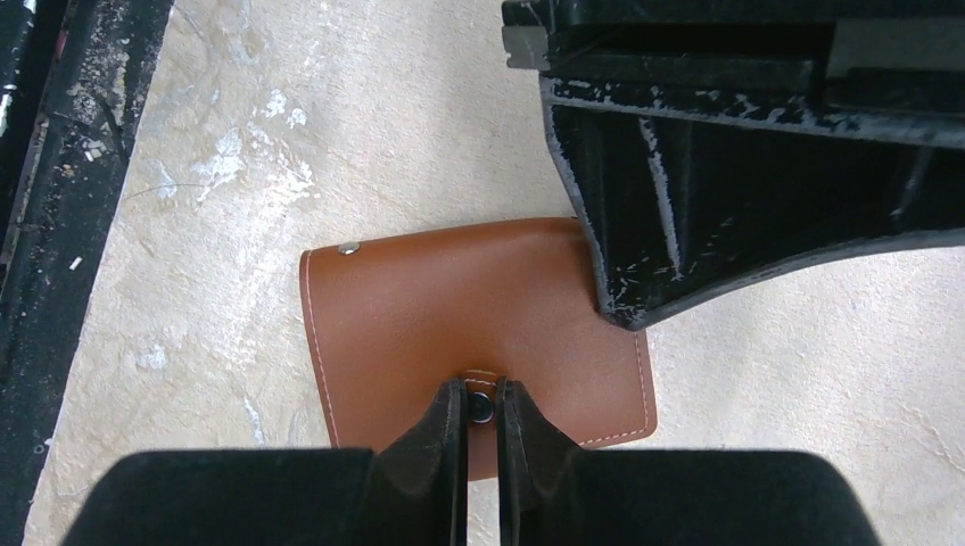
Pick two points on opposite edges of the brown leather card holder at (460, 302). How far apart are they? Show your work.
True size ≈ 9.3 cm
Edge pixels: (313, 364), (615, 326)
Apparent size = √((615 - 313)² + (364 - 326)²) = 304 px
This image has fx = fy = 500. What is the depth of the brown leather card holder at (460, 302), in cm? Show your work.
Distance from the camera = focal length · true size / apparent size = 500 · 9.3 / 304 = 15.3 cm
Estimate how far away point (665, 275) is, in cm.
12.6
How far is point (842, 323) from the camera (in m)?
0.183
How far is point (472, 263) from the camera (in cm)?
15.0
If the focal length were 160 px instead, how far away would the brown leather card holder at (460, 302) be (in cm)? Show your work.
Distance from the camera = focal length · true size / apparent size = 160 · 9.3 / 304 = 4.9 cm
